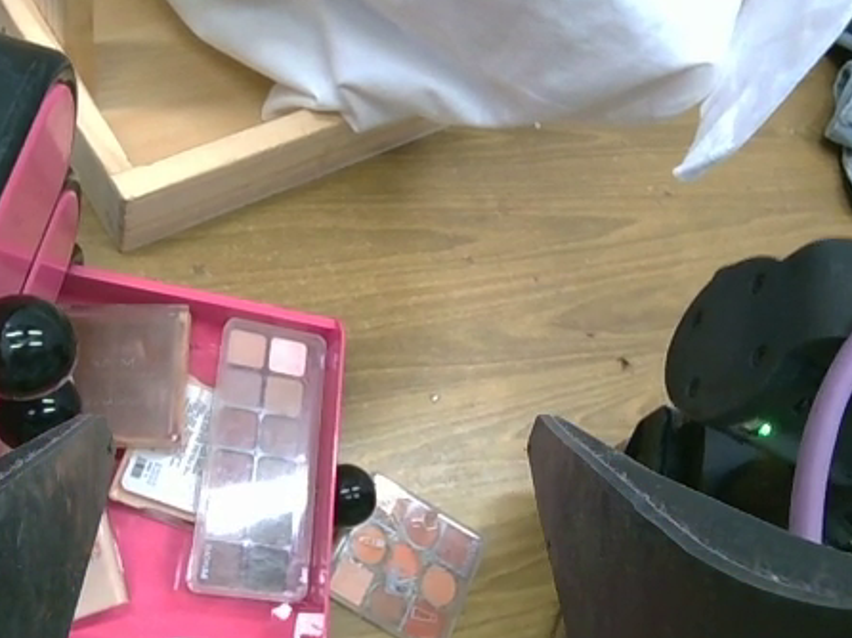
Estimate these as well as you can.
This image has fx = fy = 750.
### How wide does the square orange palette seen at (407, 564) measure?
6.7 cm

### whats closer to the camera the square orange palette seen at (407, 564) or the small black ball seen at (21, 340)
the small black ball

### Give an estimate of the distance between the square orange palette seen at (407, 564) and the small black ball seen at (21, 340).
23.2 cm

